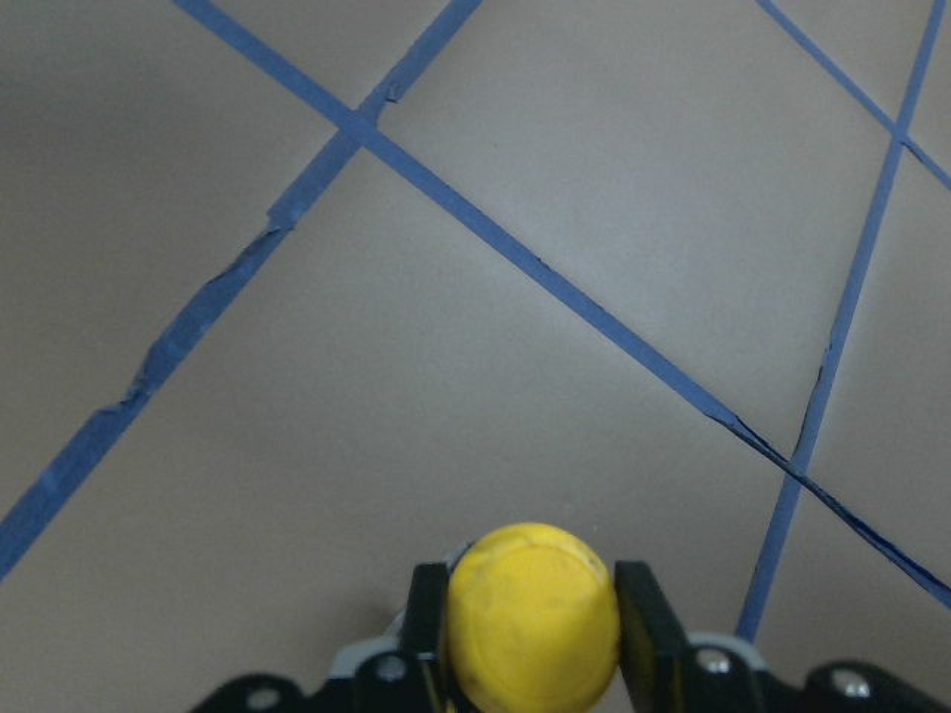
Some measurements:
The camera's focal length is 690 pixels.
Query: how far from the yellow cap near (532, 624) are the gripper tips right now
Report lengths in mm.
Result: Approximately 18 mm.
